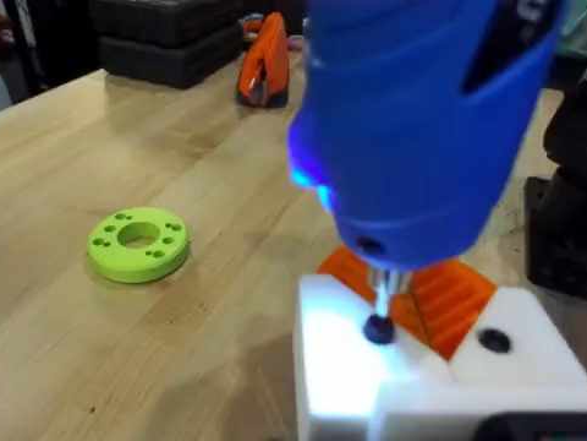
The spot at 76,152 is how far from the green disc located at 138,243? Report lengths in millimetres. approximately 207 mm
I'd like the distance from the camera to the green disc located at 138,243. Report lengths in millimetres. approximately 417 mm
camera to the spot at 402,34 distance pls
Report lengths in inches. approximately 3.3 in
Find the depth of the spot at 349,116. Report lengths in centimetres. approximately 9.5 cm
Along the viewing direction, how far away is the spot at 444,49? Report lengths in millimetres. approximately 84 mm
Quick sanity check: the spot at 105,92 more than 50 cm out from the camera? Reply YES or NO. YES
